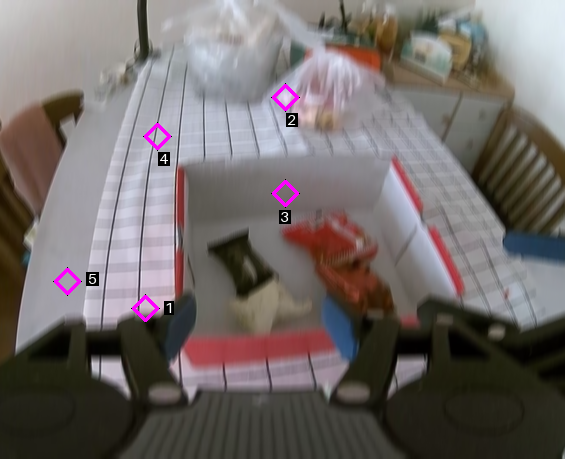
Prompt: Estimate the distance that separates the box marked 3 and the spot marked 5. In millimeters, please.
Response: 309 mm

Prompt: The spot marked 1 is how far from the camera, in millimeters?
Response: 340 mm

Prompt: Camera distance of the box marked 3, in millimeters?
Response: 412 mm

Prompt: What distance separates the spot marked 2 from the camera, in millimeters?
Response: 580 mm

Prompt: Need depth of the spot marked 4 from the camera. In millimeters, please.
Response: 539 mm

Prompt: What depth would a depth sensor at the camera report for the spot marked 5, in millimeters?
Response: 344 mm

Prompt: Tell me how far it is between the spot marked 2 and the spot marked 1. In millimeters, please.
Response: 451 mm

